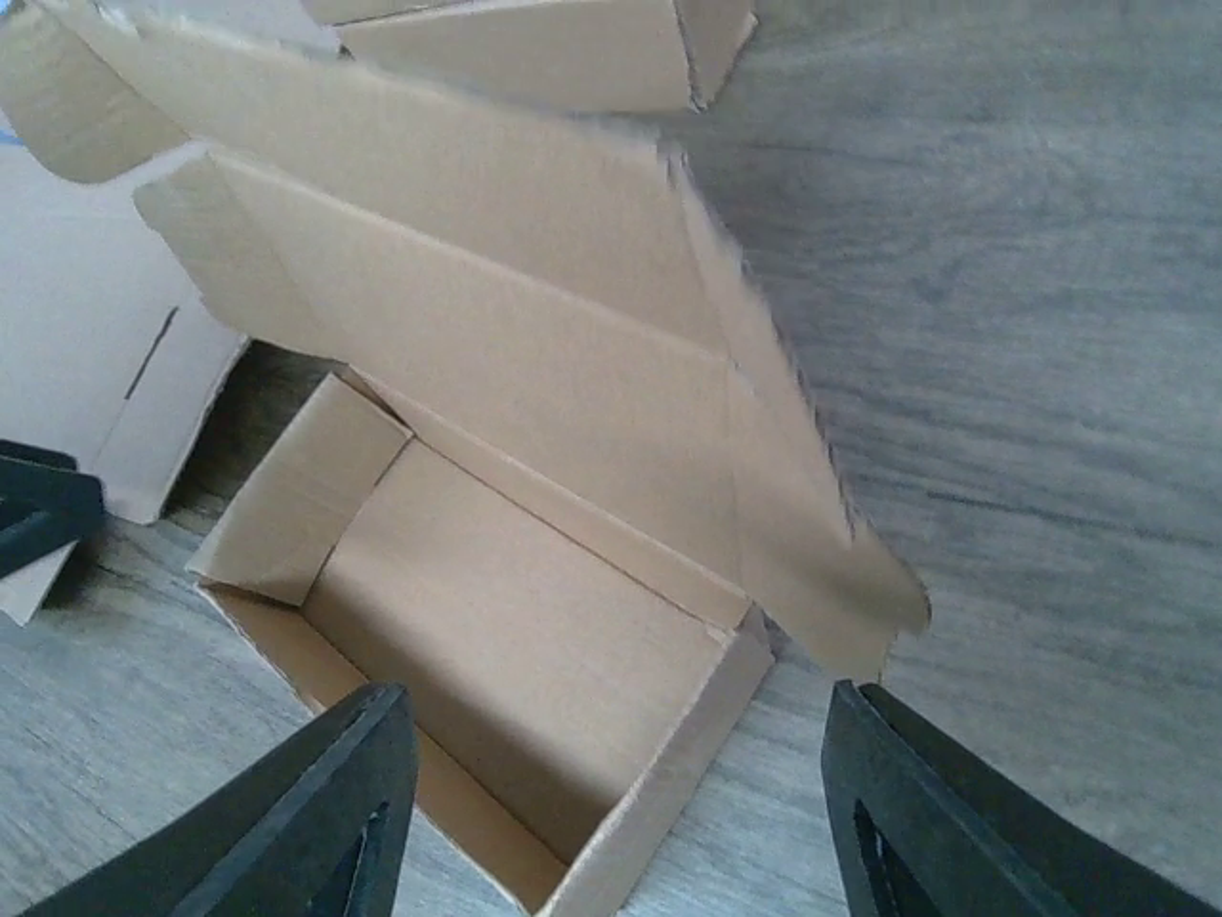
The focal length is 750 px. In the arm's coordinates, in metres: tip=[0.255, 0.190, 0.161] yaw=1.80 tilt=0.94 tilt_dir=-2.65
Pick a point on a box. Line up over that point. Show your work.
Box: at (541, 514)
Going straight down, the gripper lands at: (790, 784)
Offset right in the image ~ -0.082 m
Offset up in the image ~ 0.093 m
Image right, in the arm's axes = (cos(yaw), sin(yaw)) = (cos(1.80), sin(1.80)) = (-0.227, 0.974)
Image up, in the arm's axes = (-sin(yaw), cos(yaw)) = (-0.974, -0.227)
Move = offset right * image right + offset up * image up = -0.082 * (-0.227, 0.974) + 0.093 * (-0.974, -0.227) = (-0.072, -0.101) m
Target = tip + move = (0.255, 0.190) + (-0.072, -0.101) = (0.183, 0.089) m
Length of the move = sqrt((-0.072)**2 + (-0.101)**2) = 0.124 m
Lined up to begin with (within 0.02 m)? 0.124 >= 0.02, so no
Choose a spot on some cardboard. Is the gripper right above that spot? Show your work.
Cardboard: at (117, 362)
Going straight down, the gripper lands at: (790, 784)
Offset right in the image ~ -0.354 m
Offset up in the image ~ 0.222 m
Image right, in the arm's axes = (cos(yaw), sin(yaw)) = (cos(1.80), sin(1.80)) = (-0.227, 0.974)
Image up, in the arm's axes = (-sin(yaw), cos(yaw)) = (-0.974, -0.227)
Move = offset right * image right + offset up * image up = -0.354 * (-0.227, 0.974) + 0.222 * (-0.974, -0.227) = (-0.136, -0.395) m
Target = tip + move = (0.255, 0.190) + (-0.136, -0.395) = (0.119, -0.205) m
Length of the move = sqrt((-0.136)**2 + (-0.395)**2) = 0.418 m
Lined up (within 0.02 m)? 0.418 >= 0.02, so no
